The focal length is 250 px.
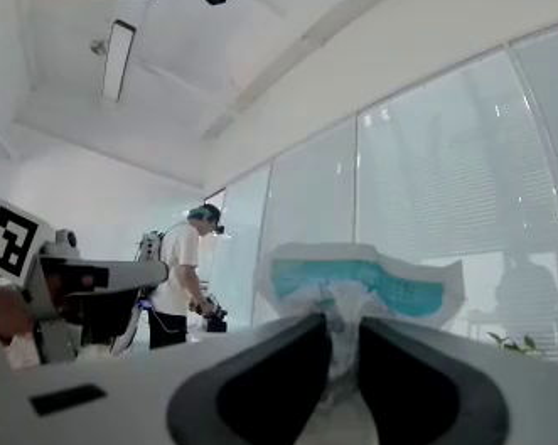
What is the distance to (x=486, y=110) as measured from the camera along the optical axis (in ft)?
3.011

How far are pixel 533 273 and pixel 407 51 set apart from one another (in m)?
1.637

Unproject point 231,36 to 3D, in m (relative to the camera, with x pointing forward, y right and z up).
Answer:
(2.297, -0.586, 1.879)

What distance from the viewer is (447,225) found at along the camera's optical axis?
1.038m

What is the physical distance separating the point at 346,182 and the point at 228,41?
80.92 inches

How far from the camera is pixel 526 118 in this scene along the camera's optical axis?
742 mm

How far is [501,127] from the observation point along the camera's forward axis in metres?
0.847

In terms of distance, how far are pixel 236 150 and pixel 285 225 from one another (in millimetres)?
1762

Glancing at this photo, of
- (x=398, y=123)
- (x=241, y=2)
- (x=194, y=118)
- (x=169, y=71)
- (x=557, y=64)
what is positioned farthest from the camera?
(x=194, y=118)

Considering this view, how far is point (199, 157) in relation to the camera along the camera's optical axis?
14.091 feet

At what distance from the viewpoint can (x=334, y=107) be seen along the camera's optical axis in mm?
1946

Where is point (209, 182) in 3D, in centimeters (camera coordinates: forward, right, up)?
(406.6, -109.3, 60.5)

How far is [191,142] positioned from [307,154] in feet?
9.174

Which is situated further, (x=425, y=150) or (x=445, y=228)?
(x=425, y=150)

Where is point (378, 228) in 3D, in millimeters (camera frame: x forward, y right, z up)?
(1385, 565, -41)

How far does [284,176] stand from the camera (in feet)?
7.685

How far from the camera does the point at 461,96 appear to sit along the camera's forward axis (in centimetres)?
104.2

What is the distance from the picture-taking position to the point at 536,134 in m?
0.702

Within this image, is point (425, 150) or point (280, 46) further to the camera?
point (280, 46)

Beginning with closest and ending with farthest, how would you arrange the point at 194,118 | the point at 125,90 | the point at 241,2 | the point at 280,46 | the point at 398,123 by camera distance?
the point at 398,123 < the point at 241,2 < the point at 280,46 < the point at 125,90 < the point at 194,118

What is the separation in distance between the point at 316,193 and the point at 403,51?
125.5 centimetres

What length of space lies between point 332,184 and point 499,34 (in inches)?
57.81

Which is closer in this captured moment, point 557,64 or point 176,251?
point 557,64
